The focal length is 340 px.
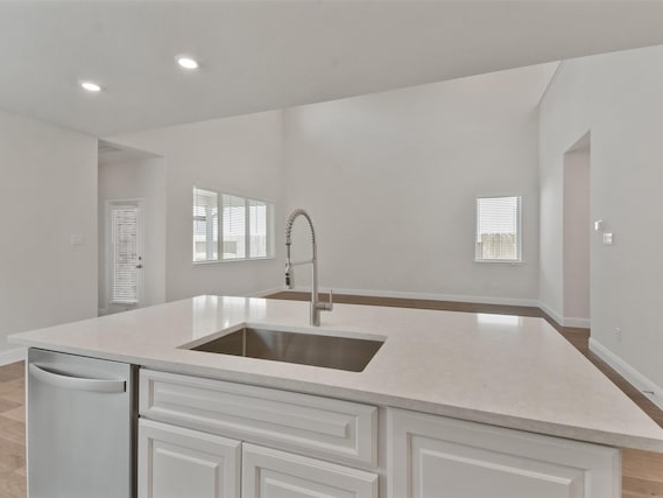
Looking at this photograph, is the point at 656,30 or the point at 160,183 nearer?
the point at 656,30

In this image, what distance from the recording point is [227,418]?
98cm

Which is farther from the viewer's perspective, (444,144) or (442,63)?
(444,144)

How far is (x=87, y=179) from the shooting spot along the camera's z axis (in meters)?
4.26

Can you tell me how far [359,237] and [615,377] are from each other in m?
5.16

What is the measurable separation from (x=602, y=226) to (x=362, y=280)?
4.77 meters

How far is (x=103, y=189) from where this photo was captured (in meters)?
5.60

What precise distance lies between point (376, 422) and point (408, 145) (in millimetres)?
6981

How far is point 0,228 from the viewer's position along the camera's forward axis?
342cm

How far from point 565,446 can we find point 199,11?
8.12 feet

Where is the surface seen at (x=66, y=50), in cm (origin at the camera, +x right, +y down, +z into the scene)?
(-179, -135, 234)

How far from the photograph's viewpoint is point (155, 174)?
16.9ft

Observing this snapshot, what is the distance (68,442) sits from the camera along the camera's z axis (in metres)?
1.20

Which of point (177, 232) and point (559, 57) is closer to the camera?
point (559, 57)

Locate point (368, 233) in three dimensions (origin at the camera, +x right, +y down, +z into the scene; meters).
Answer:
(0.84, -0.34, 7.43)

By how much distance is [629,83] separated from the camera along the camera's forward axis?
280cm

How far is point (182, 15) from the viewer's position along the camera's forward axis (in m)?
1.97

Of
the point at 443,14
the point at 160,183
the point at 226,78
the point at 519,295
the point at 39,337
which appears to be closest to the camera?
the point at 39,337

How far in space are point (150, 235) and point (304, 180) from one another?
149 inches

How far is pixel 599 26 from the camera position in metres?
1.91

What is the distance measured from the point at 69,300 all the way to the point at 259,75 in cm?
353

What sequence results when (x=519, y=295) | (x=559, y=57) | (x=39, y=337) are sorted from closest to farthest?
(x=39, y=337), (x=559, y=57), (x=519, y=295)

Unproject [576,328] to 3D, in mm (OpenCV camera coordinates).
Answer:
(3358, 1086, 4501)
